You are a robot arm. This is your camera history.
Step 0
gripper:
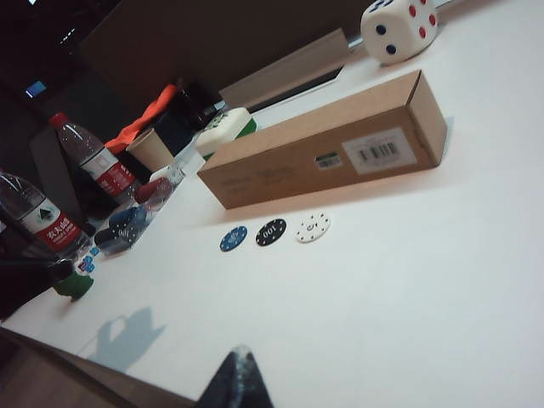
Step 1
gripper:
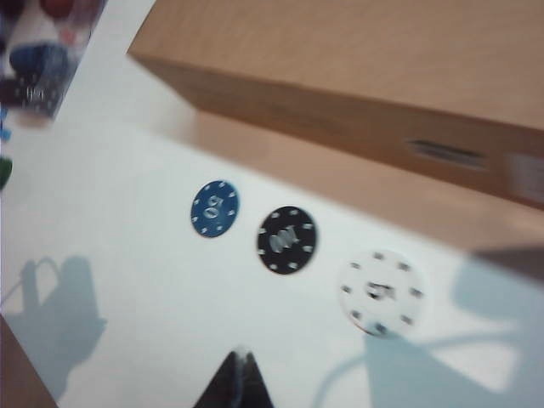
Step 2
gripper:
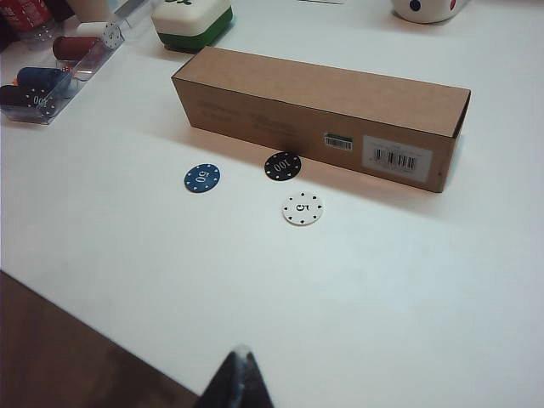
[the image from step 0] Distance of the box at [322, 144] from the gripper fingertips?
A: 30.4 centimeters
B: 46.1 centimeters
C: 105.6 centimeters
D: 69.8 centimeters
A
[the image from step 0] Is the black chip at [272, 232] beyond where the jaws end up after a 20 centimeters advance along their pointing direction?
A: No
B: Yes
B
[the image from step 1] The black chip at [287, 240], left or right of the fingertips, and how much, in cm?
right 1.3 centimeters
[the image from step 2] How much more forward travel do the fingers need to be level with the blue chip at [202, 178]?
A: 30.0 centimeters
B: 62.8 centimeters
A
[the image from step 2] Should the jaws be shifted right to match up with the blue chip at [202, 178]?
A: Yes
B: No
B
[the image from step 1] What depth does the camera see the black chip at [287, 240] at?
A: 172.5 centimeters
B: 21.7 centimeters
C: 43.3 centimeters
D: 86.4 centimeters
B
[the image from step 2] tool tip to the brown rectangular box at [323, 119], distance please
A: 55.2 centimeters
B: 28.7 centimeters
B
